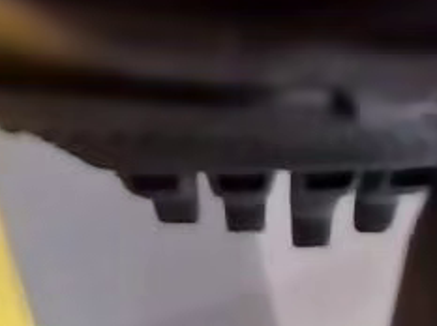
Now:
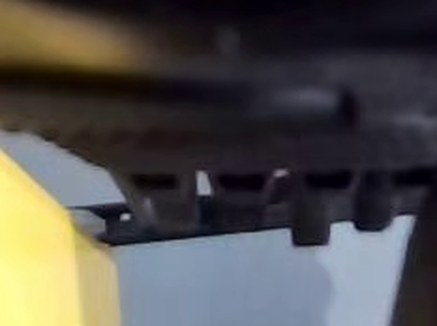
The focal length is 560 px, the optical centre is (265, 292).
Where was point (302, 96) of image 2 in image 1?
on the gripper
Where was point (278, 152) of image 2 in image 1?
on the gripper
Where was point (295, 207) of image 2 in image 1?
on the gripper
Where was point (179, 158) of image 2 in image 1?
on the gripper
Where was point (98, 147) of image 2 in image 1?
on the gripper
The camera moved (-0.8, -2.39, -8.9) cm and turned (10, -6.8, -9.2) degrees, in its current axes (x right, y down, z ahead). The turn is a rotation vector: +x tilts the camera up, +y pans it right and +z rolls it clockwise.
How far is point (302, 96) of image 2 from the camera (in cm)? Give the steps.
In image 1: it moves with the camera, so can't triangulate
Depth by eye ~ 5.3 cm
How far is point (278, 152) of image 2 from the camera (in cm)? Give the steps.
In image 1: it moves with the camera, so can't triangulate
Depth by eye ~ 6.9 cm
